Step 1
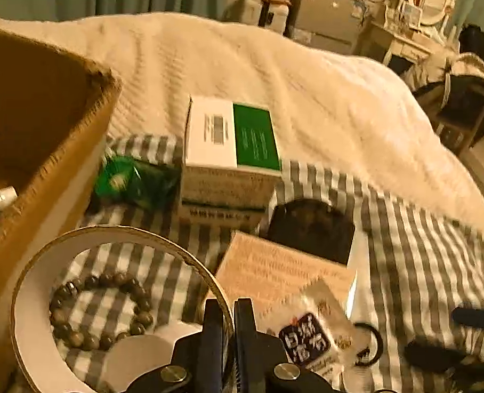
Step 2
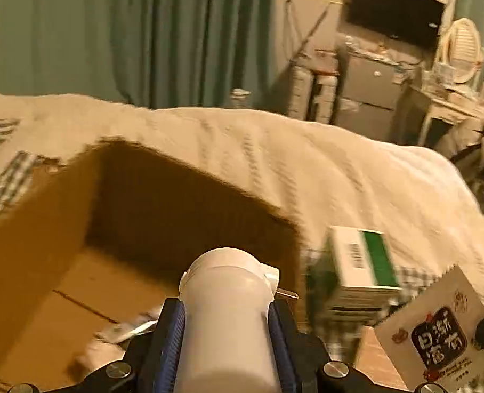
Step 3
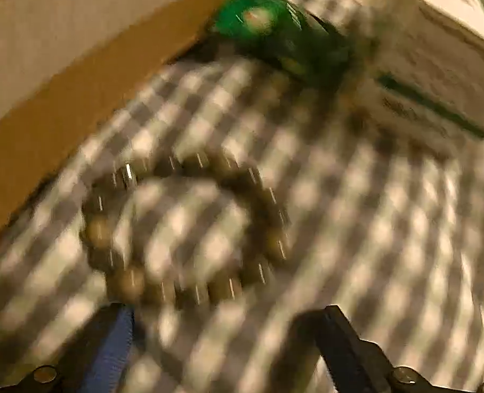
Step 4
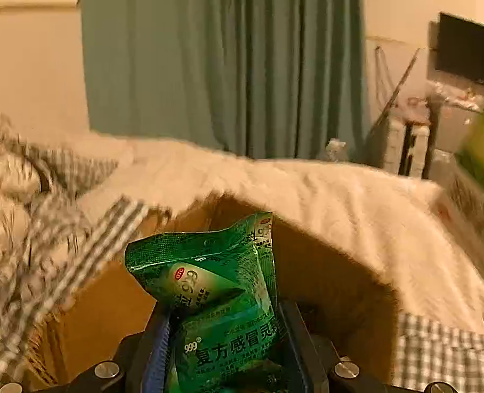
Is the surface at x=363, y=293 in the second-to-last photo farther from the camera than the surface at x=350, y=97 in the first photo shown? nope
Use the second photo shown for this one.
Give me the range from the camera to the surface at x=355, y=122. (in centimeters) 204.0
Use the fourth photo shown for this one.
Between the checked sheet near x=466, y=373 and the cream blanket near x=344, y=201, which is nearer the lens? checked sheet
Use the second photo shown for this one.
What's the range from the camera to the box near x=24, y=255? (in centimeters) 22.5
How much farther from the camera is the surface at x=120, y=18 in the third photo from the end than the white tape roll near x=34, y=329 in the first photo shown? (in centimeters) 160.7
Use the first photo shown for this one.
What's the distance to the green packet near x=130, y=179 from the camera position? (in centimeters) 28.7
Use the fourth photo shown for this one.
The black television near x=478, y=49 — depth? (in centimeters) 166.2
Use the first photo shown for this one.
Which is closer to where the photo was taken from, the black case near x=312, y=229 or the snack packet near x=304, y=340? snack packet
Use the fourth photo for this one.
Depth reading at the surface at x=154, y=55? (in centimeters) 136.8
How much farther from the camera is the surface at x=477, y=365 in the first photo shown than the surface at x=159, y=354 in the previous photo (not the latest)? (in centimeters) 3.6
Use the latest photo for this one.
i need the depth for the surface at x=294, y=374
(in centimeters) 7.9
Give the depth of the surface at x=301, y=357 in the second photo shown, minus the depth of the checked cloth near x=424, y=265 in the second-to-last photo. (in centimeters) -2.6
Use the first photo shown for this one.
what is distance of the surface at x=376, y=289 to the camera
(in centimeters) 27.5
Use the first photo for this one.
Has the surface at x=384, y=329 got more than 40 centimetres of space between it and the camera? nope
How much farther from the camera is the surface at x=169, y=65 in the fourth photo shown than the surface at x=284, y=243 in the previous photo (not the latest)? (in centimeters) 139.6
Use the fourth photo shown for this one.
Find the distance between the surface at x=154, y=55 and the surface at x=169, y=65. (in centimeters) 14.3
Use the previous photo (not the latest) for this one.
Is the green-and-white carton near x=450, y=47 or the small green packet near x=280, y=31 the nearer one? green-and-white carton
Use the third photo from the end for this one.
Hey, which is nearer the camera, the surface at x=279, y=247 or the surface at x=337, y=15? surface at x=279, y=247
